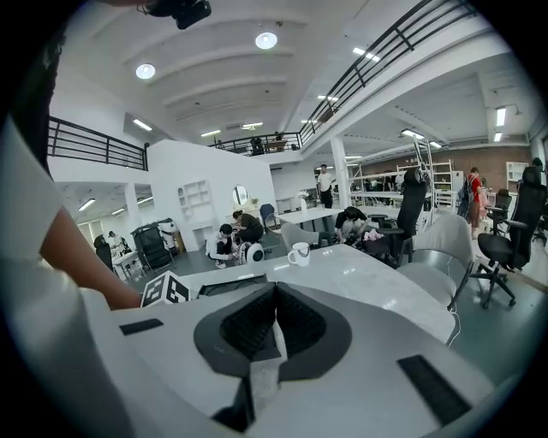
What's the range from the camera to the point at (224, 266)? Roughly is fine.
2.2 meters
Tell me which of the point at (352, 187) and the point at (343, 174) sits nearer to the lens.
the point at (343, 174)
Would the point at (307, 105) be more than 3 meters from the camera in this shot? (yes/no)
yes
